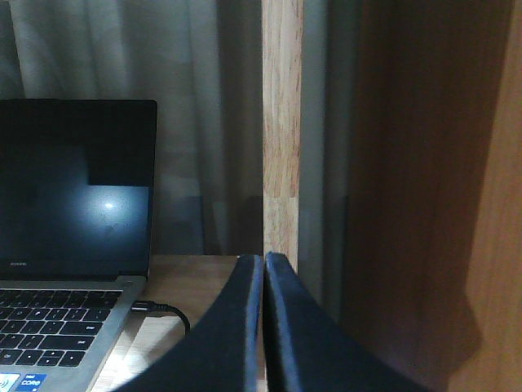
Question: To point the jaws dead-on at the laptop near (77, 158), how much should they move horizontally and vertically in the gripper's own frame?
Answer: Left 0.218 metres and down 0.081 metres.

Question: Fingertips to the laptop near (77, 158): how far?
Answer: Around 0.438 metres.

